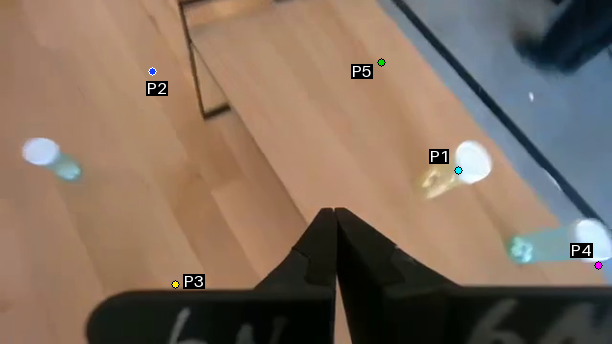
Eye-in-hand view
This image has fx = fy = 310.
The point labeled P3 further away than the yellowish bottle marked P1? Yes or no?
Yes
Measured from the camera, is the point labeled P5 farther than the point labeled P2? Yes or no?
No
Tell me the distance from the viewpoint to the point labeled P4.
The point labeled P4 sits about 27.0 centimeters away.
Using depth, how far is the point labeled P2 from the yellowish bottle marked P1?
Somewhere around 40.4 centimeters.
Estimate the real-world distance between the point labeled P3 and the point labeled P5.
Roughly 31.8 centimeters.
